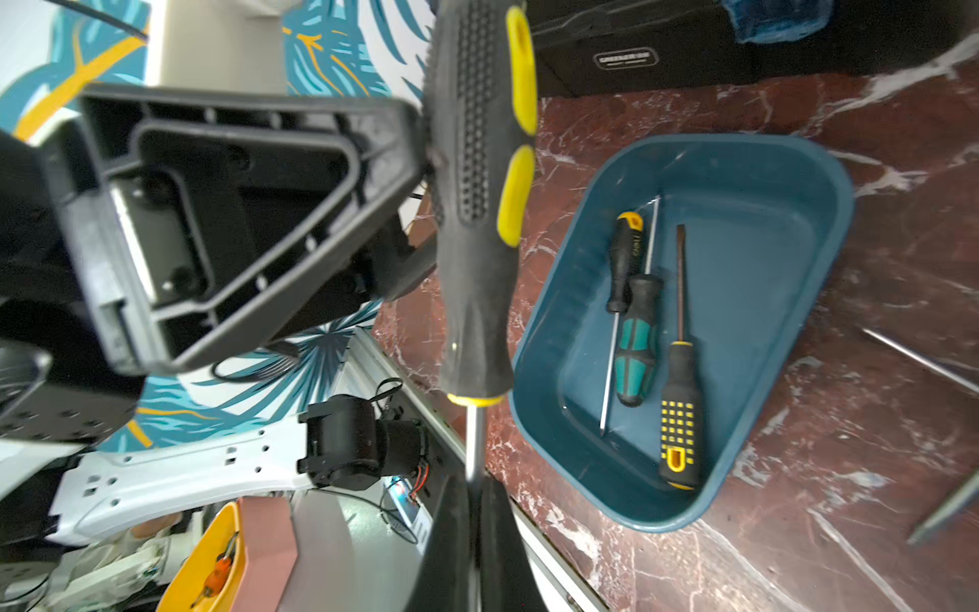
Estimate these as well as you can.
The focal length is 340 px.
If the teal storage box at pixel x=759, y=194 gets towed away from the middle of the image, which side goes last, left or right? Left
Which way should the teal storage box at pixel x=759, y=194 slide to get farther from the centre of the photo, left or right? Right
